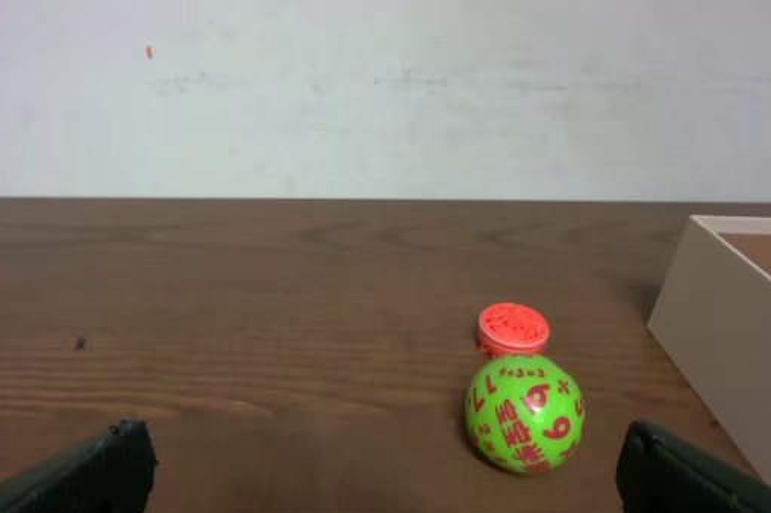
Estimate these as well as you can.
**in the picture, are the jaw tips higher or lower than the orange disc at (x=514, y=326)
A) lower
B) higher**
A

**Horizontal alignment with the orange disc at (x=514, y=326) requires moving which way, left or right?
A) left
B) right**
B

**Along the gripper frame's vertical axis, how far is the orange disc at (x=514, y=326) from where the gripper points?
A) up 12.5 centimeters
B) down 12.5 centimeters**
B

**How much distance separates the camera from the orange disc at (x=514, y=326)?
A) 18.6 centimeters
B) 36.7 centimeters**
B

